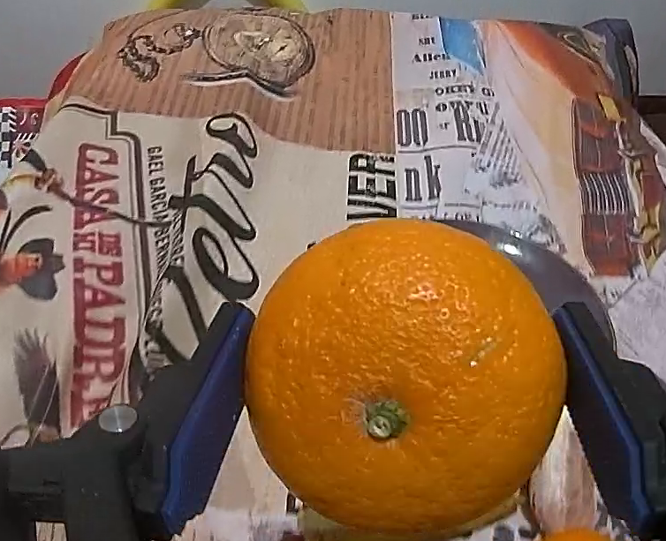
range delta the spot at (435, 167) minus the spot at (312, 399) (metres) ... 0.387
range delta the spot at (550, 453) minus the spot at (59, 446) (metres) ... 0.179
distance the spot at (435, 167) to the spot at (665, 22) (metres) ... 1.563
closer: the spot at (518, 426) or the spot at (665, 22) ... spot at (518, 426)
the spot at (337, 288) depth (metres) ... 0.098
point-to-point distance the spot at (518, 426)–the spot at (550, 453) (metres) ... 0.195
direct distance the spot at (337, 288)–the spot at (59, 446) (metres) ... 0.056
